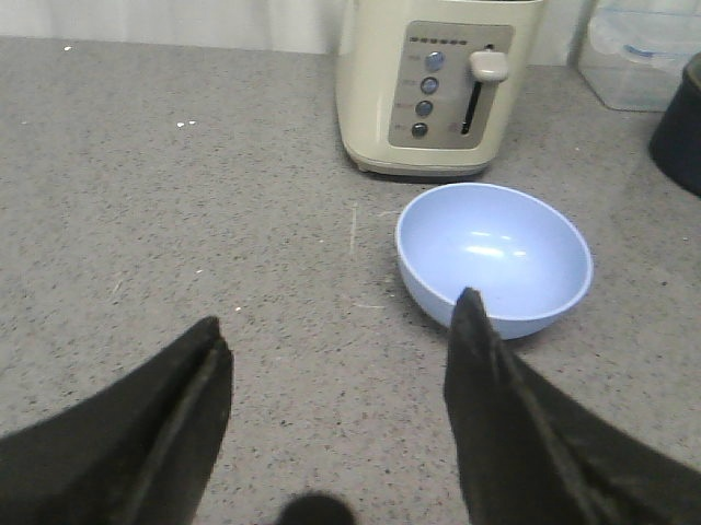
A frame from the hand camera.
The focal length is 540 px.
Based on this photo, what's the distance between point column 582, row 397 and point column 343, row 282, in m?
Best guess: 0.180 meters.
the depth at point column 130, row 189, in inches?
It's 18.4 inches away.
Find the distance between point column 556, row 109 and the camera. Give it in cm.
62.8 centimeters from the camera.
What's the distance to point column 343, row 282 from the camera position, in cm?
That's 40.9 centimeters.
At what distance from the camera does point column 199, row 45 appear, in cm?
Somewhere near 67.4 centimeters.
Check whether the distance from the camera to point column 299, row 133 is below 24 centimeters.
no
